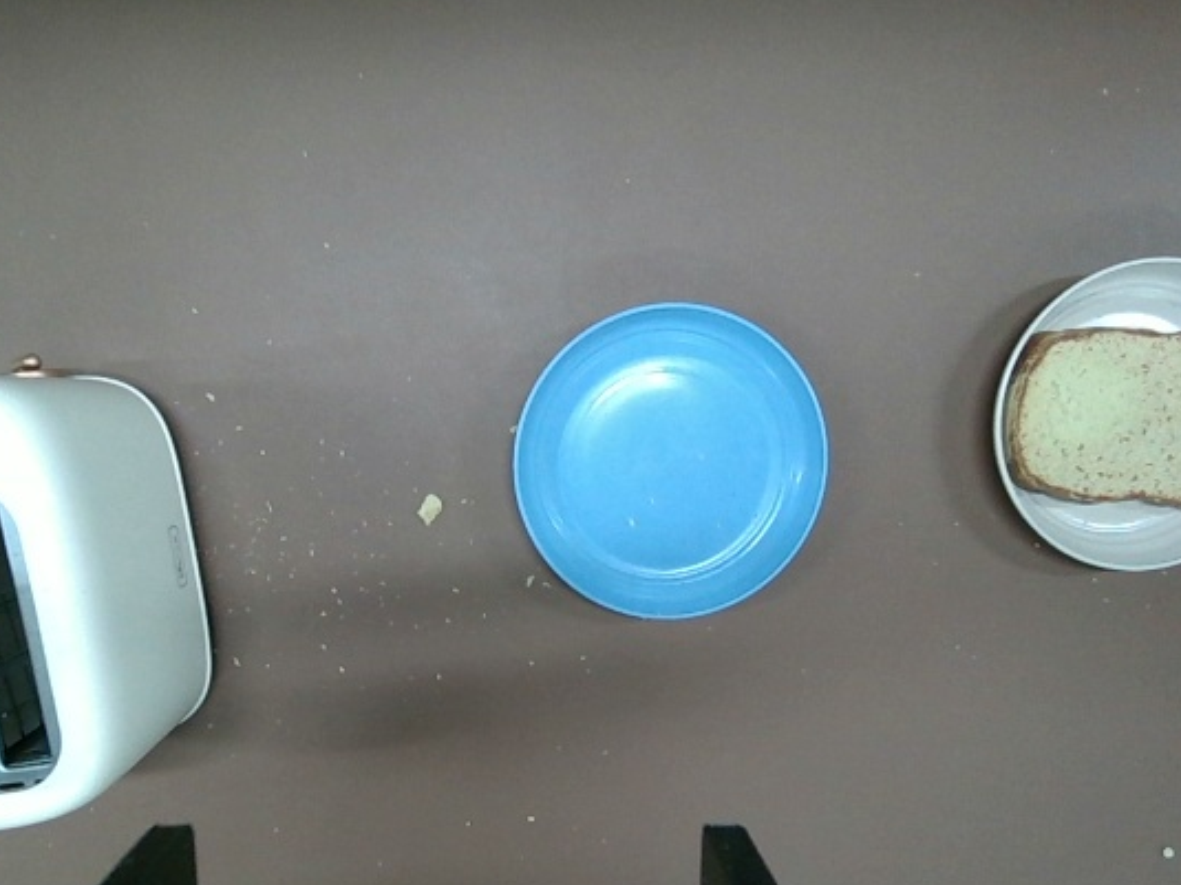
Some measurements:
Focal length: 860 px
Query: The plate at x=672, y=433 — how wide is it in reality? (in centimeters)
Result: 19.6 cm.
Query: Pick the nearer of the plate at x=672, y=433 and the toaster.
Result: The toaster.
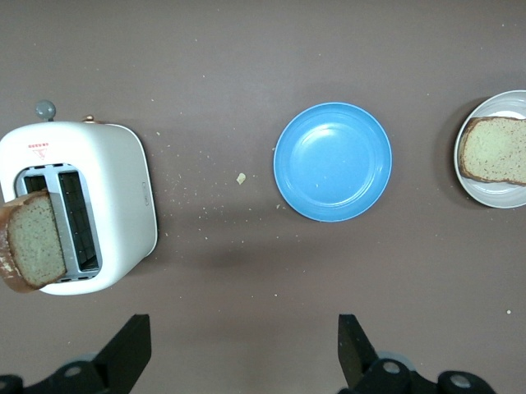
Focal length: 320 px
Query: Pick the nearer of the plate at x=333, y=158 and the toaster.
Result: The toaster.
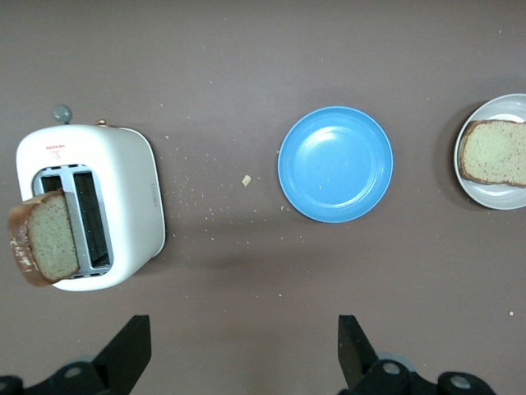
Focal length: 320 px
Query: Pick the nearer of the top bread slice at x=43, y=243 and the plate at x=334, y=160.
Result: The top bread slice.
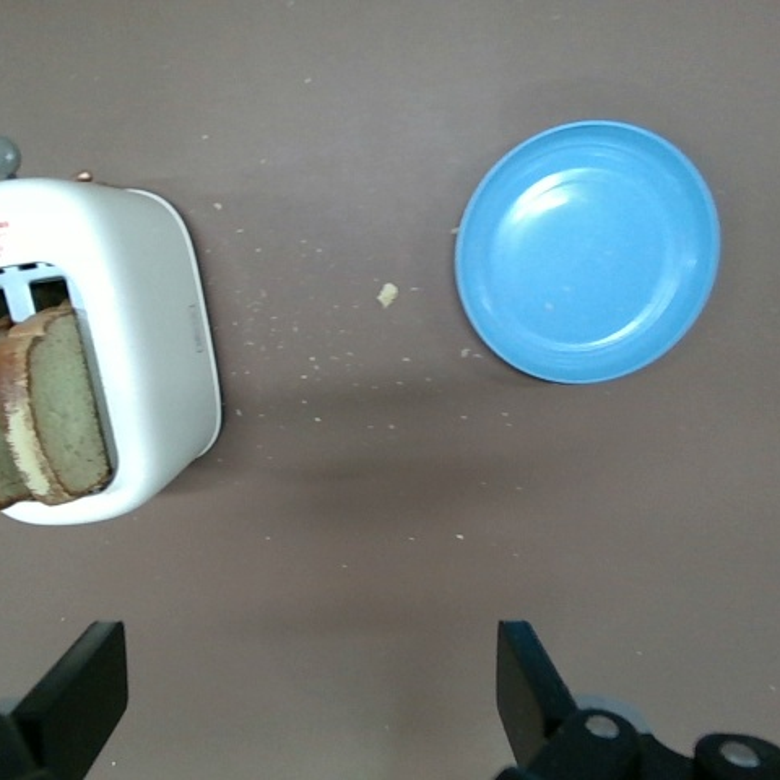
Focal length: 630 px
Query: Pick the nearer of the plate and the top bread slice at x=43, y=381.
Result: The top bread slice.
